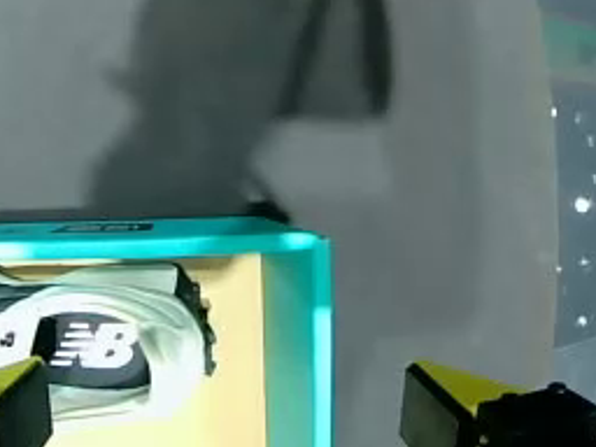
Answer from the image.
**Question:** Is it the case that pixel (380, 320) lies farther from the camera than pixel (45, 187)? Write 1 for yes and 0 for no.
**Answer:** 1

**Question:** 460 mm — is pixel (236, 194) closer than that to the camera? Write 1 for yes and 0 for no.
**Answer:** 1

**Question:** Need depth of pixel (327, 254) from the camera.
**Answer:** 225 mm

